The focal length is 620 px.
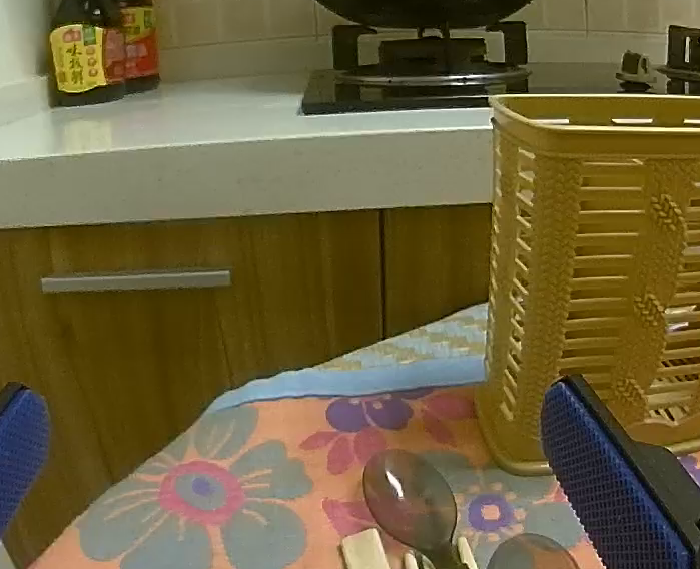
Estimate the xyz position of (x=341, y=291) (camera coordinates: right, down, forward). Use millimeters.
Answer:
(-6, 5, 436)

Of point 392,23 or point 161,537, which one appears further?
point 392,23

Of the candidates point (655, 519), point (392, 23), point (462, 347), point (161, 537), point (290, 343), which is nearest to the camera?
point (655, 519)

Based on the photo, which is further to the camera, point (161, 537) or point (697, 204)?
point (161, 537)

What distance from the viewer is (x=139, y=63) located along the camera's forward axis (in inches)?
29.73

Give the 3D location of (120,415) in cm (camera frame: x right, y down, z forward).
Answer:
(-18.5, 11.1, 47.3)

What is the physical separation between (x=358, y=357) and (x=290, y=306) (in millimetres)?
110

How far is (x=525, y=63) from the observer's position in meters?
0.675

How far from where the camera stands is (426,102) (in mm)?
452

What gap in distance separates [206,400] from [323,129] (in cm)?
22.9

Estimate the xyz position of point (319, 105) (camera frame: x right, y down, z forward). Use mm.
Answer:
(-22, -136, 455)

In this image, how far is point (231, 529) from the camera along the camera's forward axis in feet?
0.733

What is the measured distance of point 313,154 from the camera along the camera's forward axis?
37.8 cm

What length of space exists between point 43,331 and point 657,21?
102.8 cm

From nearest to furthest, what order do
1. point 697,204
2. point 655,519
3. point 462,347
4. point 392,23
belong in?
point 655,519 → point 697,204 → point 462,347 → point 392,23

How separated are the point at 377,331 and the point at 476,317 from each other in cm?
9.3

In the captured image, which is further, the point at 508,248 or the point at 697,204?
the point at 508,248

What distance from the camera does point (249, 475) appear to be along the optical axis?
25.1 centimetres

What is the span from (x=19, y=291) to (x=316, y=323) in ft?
0.753

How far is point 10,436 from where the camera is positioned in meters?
0.091

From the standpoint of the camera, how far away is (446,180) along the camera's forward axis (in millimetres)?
388

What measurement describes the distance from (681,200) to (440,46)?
0.487 meters

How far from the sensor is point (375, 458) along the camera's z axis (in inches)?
9.80
